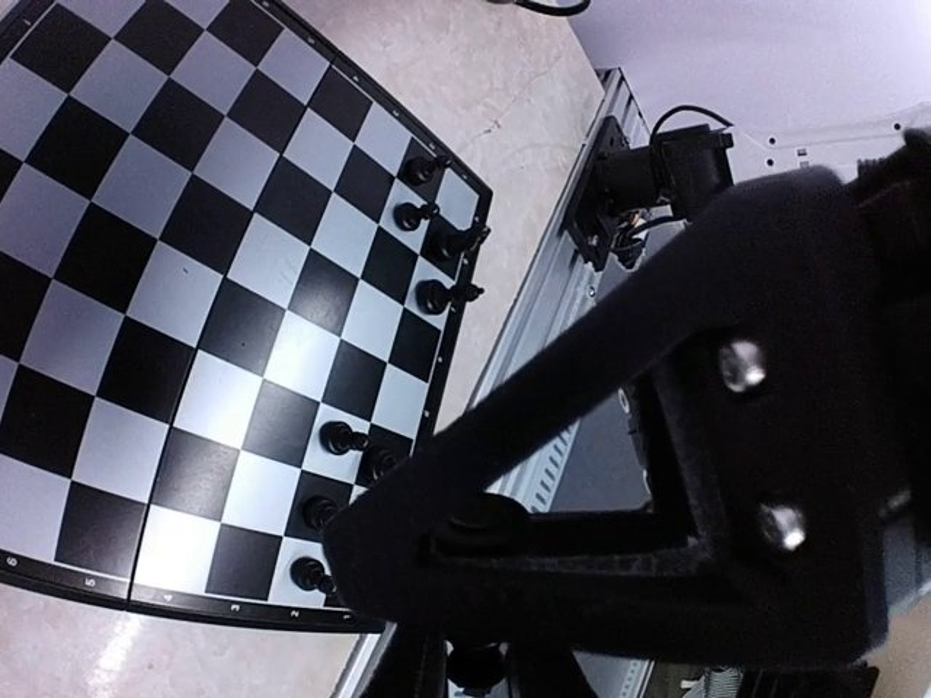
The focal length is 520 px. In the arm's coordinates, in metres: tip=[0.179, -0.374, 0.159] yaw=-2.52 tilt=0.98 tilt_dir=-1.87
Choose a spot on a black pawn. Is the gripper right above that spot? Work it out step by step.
Black pawn: pixel (338, 436)
Spot straight below the gripper: (211, 498)
Gap right in the image ≈ 0.062 m
Gap up in the image ≈ 0.022 m
Image right, in the arm's axes = (cos(yaw), sin(yaw)) = (cos(-2.52), sin(-2.52)) = (-0.813, -0.582)
Image up, in the arm's axes = (-sin(yaw), cos(yaw)) = (0.582, -0.813)
Move = gap right × image right + gap up × image up = 0.062 × (-0.813, -0.582) + 0.022 × (0.582, -0.813) = (-0.038, -0.054) m
Goal = tip + move = (0.179, -0.374) + (-0.038, -0.054) = (0.141, -0.428) m
Distance to move = √((-0.038)² + (-0.054)²) = 0.066 m
Lined up (within 0.02 m)? 0.066 ≥ 0.02, so no
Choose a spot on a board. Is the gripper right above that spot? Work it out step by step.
Board: pixel (211, 272)
Spot straight below the gripper: (211, 498)
Gap right in the image ≈ 0.000 m
Gap up in the image ≈ 0.090 m
Image right, in the arm's axes = (cos(yaw), sin(yaw)) = (cos(-2.52), sin(-2.52)) = (-0.813, -0.582)
Image up, in the arm's axes = (-sin(yaw), cos(yaw)) = (0.582, -0.813)
Move = gap right × image right + gap up × image up = 0.000 × (-0.813, -0.582) + 0.090 × (0.582, -0.813) = (0.052, -0.073) m
Goal = tip + move = (0.179, -0.374) + (0.052, -0.073) = (0.231, -0.447) m
Distance to move = √(0.052² + (-0.073)²) = 0.090 m
Lined up (within 0.02 m)? 0.090 ≥ 0.02, so no
